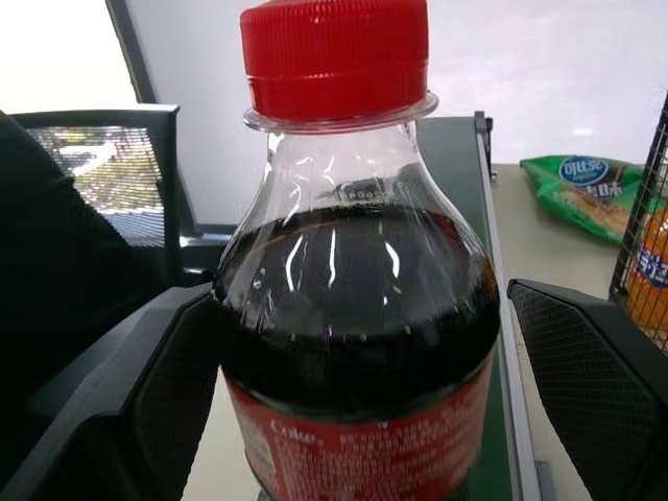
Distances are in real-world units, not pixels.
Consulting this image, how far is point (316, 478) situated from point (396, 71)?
0.072 meters

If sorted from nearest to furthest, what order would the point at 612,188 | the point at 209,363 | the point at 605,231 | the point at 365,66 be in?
the point at 365,66
the point at 209,363
the point at 605,231
the point at 612,188

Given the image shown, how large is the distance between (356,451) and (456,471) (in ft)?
0.098

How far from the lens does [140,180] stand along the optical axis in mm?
715

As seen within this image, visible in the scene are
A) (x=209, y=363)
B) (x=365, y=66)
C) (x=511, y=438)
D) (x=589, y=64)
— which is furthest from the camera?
(x=589, y=64)

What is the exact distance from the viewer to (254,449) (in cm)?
8.8

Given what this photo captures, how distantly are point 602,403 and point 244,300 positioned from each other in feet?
0.210

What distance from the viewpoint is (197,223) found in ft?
3.594

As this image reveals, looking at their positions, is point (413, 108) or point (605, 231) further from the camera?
point (605, 231)

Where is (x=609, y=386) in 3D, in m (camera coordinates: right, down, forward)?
(0.044, 0.022, 0.066)

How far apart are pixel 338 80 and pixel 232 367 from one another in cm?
5.6

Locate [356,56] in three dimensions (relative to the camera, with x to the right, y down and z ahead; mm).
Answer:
(3, -29, 60)

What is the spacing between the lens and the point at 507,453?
15.8cm

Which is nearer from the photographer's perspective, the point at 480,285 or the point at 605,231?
the point at 480,285

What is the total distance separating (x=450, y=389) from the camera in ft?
0.244

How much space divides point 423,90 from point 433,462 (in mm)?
69

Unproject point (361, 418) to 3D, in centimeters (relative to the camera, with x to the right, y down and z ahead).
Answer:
(0.5, 2.8, 6.9)

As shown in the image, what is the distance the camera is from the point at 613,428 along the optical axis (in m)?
0.065

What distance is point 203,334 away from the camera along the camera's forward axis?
8.1cm

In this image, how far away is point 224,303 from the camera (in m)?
0.083

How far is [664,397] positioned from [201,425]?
0.076 meters

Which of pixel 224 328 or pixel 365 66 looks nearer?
pixel 365 66

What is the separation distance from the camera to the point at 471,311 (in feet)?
0.261
